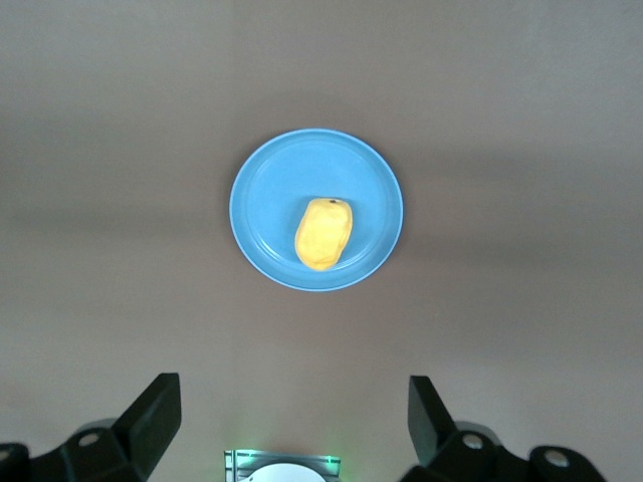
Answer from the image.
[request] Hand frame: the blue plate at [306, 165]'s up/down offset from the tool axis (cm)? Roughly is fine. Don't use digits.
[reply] eleven centimetres up
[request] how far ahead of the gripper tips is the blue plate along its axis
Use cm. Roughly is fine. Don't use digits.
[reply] twenty-nine centimetres
